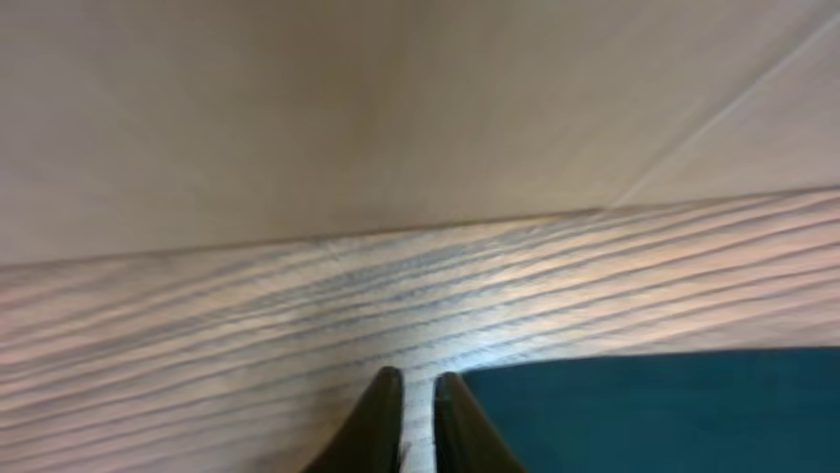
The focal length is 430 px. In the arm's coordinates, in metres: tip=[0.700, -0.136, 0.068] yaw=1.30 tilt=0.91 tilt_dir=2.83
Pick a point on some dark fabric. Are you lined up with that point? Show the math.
Dark fabric: pixel (725, 411)
Going straight down, the gripper lands at: (408, 409)
Error right in the image: about 0.118 m
Error up in the image: about 0.001 m
Image right, in the arm's axes = (cos(yaw), sin(yaw)) = (cos(1.30), sin(1.30)) = (0.267, 0.964)
Image up, in the arm's axes = (-sin(yaw), cos(yaw)) = (-0.964, 0.267)
Move = error right * image right + error up * image up = 0.118 * (0.267, 0.964) + 0.001 * (-0.964, 0.267) = (0.031, 0.114) m
Target = tip + move = (0.700, -0.136) + (0.031, 0.114) = (0.731, -0.022) m
Distance to move = sqrt(0.031^2 + 0.114^2) = 0.118 m
Lined up (within 0.02 m)? 0.118 >= 0.02, so no
